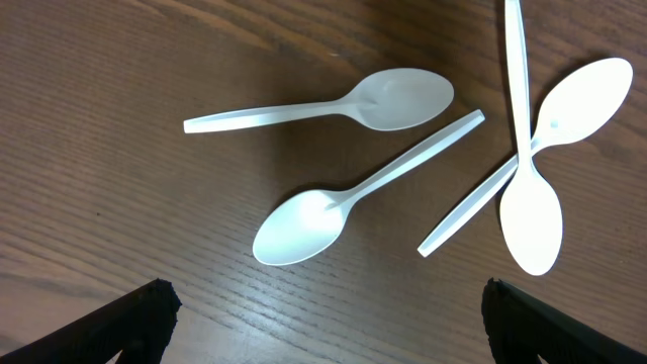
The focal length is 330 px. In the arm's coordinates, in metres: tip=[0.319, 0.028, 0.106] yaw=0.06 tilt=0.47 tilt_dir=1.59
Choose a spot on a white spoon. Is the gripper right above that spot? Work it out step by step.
White spoon: pixel (582, 101)
Going straight down, the gripper lands at: (320, 239)
Gap right in the image ≈ 0.163 m
Gap up in the image ≈ 0.086 m
Image right, in the arm's axes = (cos(yaw), sin(yaw)) = (cos(0.06), sin(0.06)) = (0.998, 0.060)
Image up, in the arm's axes = (-sin(yaw), cos(yaw)) = (-0.060, 0.998)
Move = gap right × image right + gap up × image up = 0.163 × (0.998, 0.060) + 0.086 × (-0.060, 0.998) = (0.158, 0.096) m
Goal = tip + move = (0.319, 0.028) + (0.158, 0.096) = (0.477, 0.124) m
Distance to move = √(0.158² + 0.096²) = 0.185 m
Lined up (within 0.02 m)? 0.185 ≥ 0.02, so no
